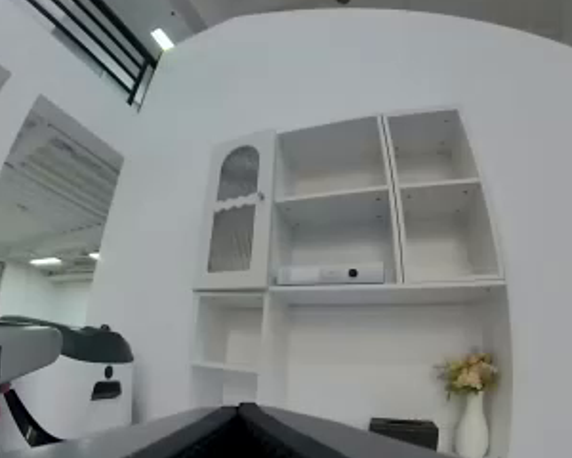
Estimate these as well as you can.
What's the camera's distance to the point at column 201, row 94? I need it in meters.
Somewhere near 1.932 meters.

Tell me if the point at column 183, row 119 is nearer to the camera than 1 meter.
nope

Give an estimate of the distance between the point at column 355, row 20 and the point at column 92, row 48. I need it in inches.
approx 83.1 inches

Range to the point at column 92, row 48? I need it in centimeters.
About 197.4 centimeters from the camera.

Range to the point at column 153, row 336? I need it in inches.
Roughly 48.2 inches.

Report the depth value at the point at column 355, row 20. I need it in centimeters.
Approximately 175.6 centimeters.

